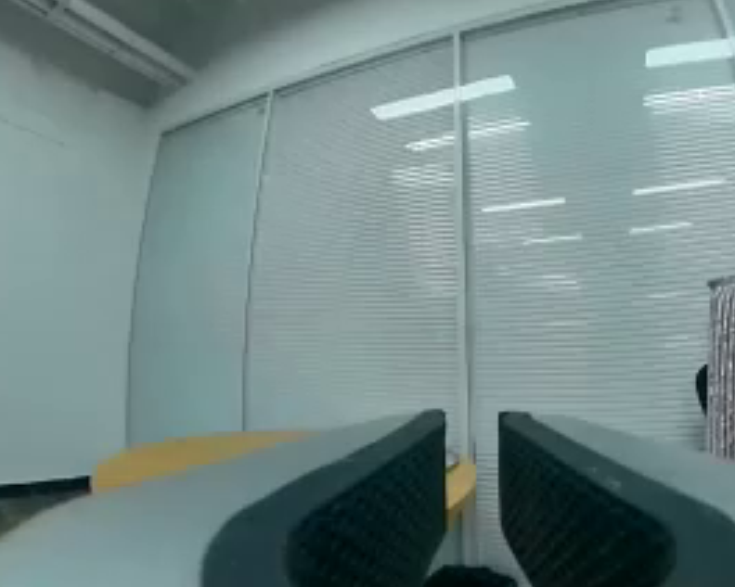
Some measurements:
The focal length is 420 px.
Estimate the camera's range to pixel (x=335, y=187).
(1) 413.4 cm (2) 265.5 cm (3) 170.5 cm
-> 3
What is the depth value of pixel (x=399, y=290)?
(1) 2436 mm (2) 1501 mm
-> 2
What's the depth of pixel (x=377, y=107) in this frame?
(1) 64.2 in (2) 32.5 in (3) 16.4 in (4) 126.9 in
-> 1
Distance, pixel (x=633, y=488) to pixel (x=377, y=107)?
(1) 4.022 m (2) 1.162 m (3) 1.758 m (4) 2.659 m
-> 3
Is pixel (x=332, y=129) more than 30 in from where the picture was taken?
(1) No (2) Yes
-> 2
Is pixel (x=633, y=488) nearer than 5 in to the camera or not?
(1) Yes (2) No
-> 1
